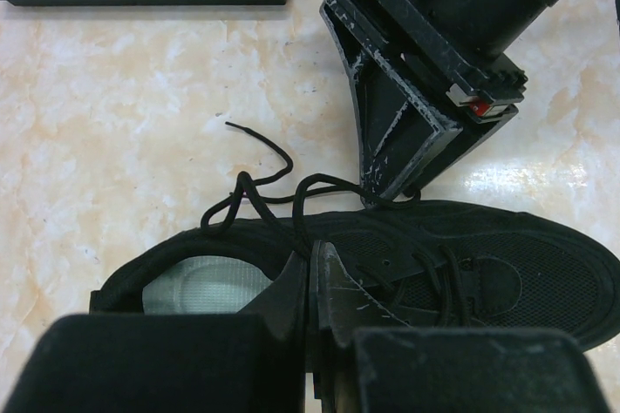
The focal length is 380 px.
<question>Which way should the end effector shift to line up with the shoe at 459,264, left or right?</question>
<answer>Right.</answer>
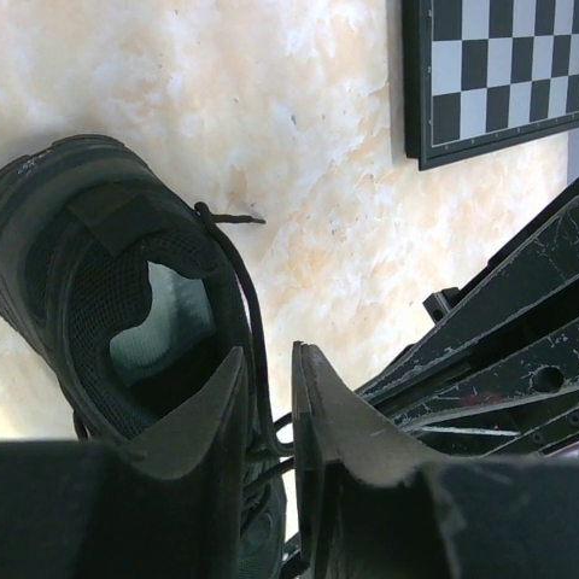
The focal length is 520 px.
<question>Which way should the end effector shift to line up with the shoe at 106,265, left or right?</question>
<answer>Left.</answer>
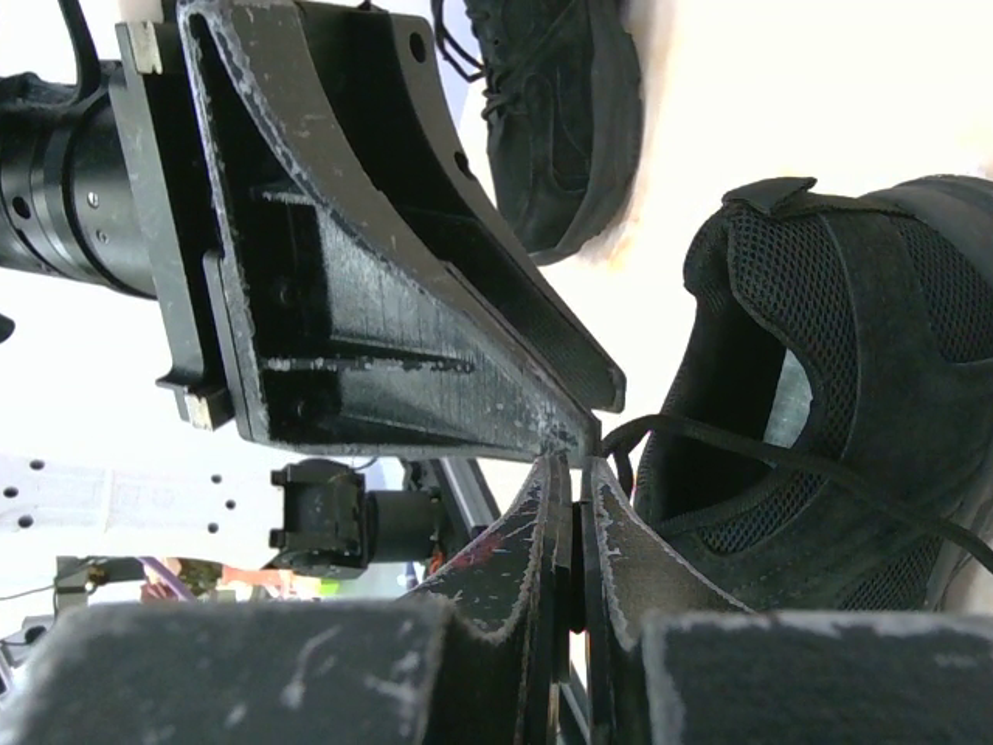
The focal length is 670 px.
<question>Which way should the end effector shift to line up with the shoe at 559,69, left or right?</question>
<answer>Left.</answer>
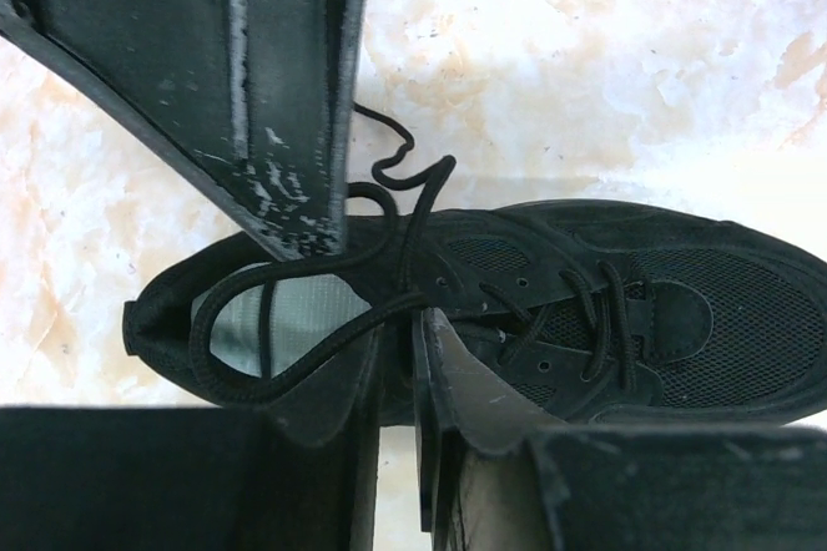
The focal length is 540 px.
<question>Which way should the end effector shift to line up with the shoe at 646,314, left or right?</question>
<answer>Right.</answer>
